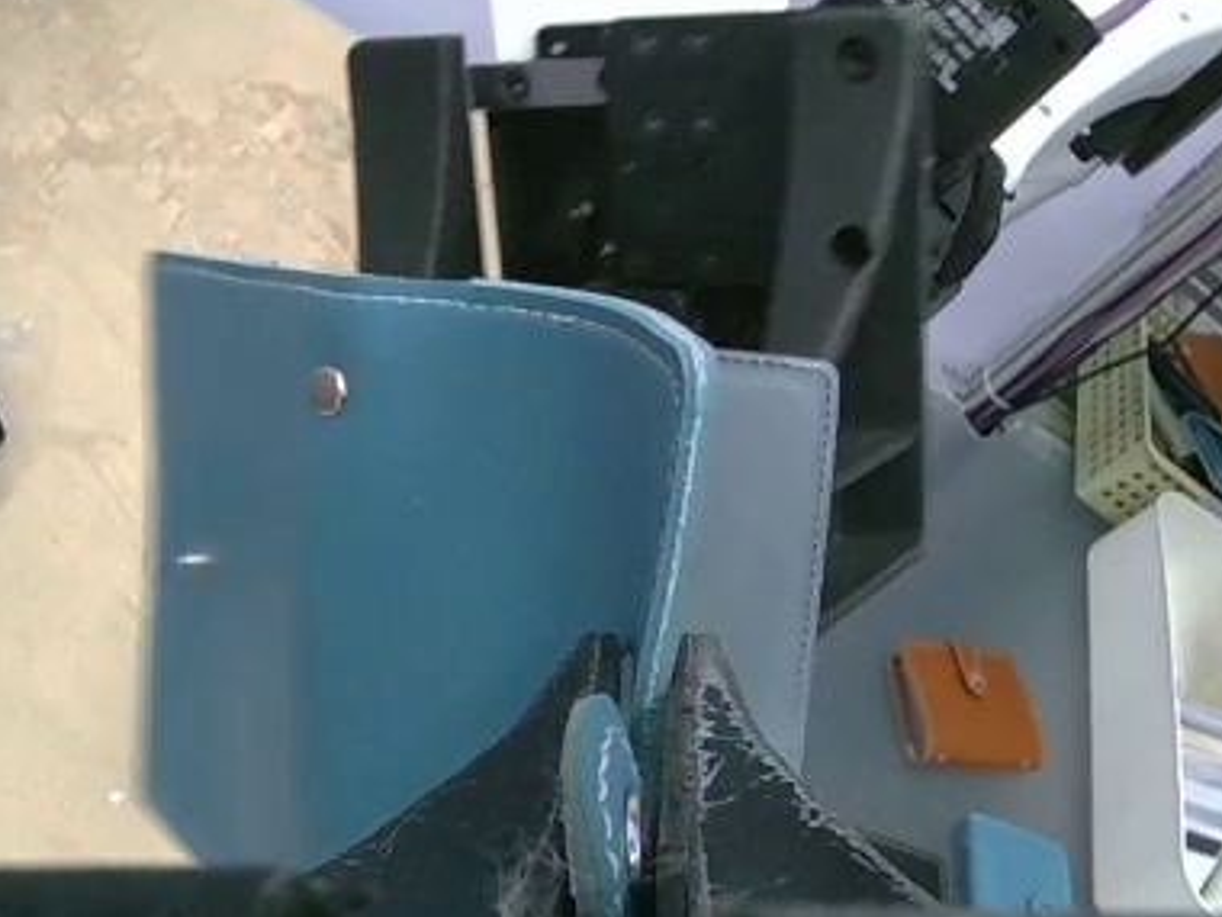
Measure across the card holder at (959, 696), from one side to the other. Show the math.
True size ≈ 7.7 cm
Opposite edges: (969, 648), (969, 764)
Apparent size = 764 - 648 = 116 px
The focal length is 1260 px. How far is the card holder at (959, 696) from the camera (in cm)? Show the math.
Distance from the camera = focal length × true size / apparent size = 1260 × 7.7 / 116 = 83.6 cm
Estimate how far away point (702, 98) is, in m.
0.231
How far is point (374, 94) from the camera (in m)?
0.234
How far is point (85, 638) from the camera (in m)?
0.540
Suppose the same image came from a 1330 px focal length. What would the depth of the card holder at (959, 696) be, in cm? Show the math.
Distance from the camera = focal length × true size / apparent size = 1330 × 7.7 / 116 = 88.3 cm
